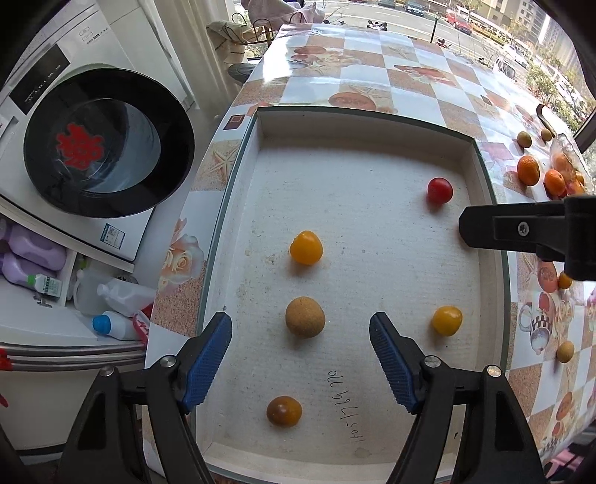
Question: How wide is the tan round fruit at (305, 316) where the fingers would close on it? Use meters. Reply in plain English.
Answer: Edge to edge, the tan round fruit at (305, 316) spans 0.024 metres.

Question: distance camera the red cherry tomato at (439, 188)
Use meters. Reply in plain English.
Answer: The camera sees the red cherry tomato at (439, 188) at a depth of 0.158 metres.

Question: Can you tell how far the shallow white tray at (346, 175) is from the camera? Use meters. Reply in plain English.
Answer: Measured from the camera, the shallow white tray at (346, 175) is 0.185 metres away.

